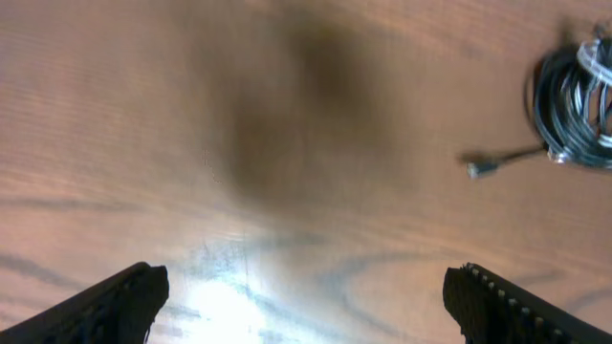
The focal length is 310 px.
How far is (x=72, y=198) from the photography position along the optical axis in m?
0.234

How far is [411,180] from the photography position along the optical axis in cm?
26.4

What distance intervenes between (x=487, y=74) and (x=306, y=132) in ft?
0.573

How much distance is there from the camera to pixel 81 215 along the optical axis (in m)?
0.233

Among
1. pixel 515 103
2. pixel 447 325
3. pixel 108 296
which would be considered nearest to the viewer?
pixel 108 296

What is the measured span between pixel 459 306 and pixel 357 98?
0.197 metres

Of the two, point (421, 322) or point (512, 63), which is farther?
point (512, 63)

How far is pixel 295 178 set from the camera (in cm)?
25.3

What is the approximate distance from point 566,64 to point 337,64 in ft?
0.675

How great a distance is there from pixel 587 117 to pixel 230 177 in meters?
0.310

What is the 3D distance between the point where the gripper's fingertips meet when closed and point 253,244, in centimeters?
15.8

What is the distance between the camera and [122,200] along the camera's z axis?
23.8 cm

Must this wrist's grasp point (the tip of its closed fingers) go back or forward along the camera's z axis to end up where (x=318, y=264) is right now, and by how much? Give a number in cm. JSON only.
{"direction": "forward", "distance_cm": 15.5}

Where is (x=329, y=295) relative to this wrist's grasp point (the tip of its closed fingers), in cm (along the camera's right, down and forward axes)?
(1.8, 6.5, 15.4)

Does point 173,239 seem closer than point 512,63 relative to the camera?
Yes

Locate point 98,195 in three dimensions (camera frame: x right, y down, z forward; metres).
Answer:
(-0.161, 0.018, 0.236)

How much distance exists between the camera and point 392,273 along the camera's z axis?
256mm

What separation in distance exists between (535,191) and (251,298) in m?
0.263

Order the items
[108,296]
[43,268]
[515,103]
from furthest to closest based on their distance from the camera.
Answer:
[515,103]
[43,268]
[108,296]

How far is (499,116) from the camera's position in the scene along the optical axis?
277 millimetres

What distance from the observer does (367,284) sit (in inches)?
9.96

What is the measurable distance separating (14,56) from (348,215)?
0.946 feet

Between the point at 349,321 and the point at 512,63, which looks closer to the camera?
the point at 349,321

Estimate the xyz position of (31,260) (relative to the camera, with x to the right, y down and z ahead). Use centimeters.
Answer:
(-20.5, 6.5, 22.7)

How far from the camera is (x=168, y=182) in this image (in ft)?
0.795

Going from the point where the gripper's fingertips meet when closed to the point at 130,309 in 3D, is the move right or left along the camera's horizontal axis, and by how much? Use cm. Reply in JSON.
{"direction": "left", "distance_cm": 4.8}

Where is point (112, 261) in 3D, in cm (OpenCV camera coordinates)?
(-14.9, 6.7, 23.3)
